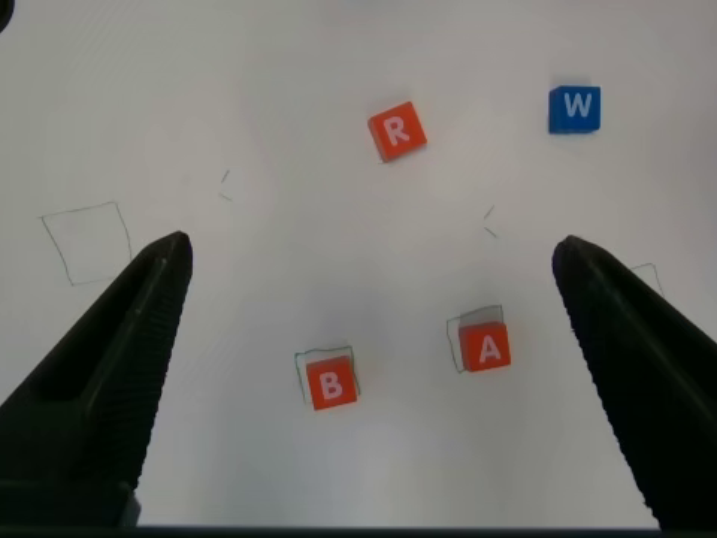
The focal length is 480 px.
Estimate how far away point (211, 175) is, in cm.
32.3
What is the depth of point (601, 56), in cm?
34.3
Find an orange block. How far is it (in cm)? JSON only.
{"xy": [398, 136], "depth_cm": 31.7}
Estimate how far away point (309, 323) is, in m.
0.334
